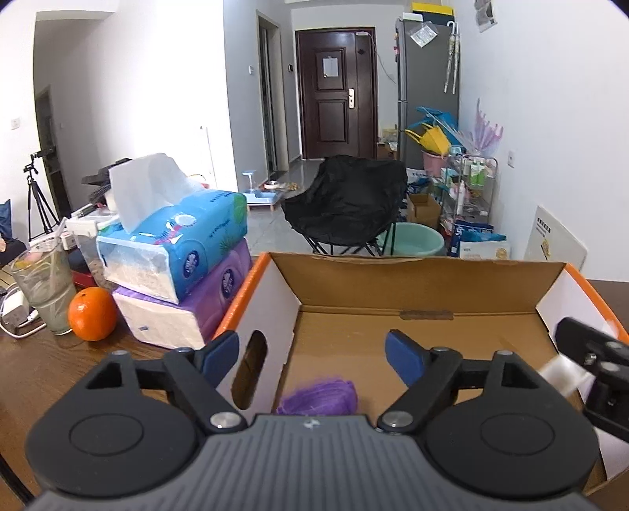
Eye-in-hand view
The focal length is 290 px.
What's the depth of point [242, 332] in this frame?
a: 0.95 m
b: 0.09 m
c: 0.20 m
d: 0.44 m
c
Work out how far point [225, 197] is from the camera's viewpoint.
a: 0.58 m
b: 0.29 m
b
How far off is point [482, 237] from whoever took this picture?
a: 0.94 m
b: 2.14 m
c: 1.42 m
c
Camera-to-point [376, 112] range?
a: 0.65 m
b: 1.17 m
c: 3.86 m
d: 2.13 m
c
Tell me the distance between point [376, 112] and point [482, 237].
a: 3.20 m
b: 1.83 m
a
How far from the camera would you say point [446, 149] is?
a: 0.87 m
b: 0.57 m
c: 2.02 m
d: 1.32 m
c
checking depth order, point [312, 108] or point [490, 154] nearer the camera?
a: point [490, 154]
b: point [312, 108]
a
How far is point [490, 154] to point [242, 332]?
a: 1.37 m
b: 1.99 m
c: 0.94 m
b
